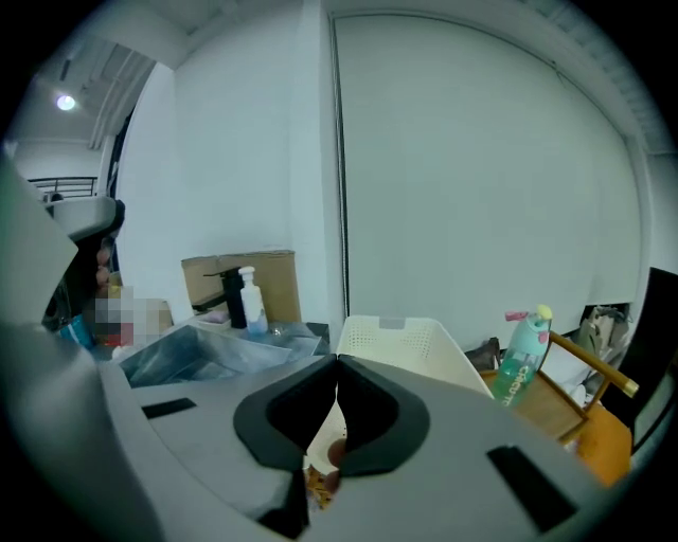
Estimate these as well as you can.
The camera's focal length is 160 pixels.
Given 20 centimeters, is the basket at column 392, row 335 nearer the camera than that? Answer yes or no. Answer: No
camera-to-point column 337, row 271 minus camera-to-point column 392, row 361 (centimetres)? Round it. Answer: Around 13 centimeters
I'd like the distance from the camera to point column 218, row 343. Use centimetres. Round it. Answer: Around 38 centimeters
Say which is more distant from the camera: point column 462, row 364 or point column 479, row 211. Answer: Point column 479, row 211
How far does point column 424, row 228 lie from the point of view of this shot (centimetres)? Round it. Answer: Around 55 centimeters
For this image, determine the depth of point column 277, row 293. Use centimetres. Round it. Answer: Around 46 centimeters
Q: distance between point column 479, row 211 and the basket at column 392, row 335 (centimetres)? Round it. Answer: Around 60 centimeters
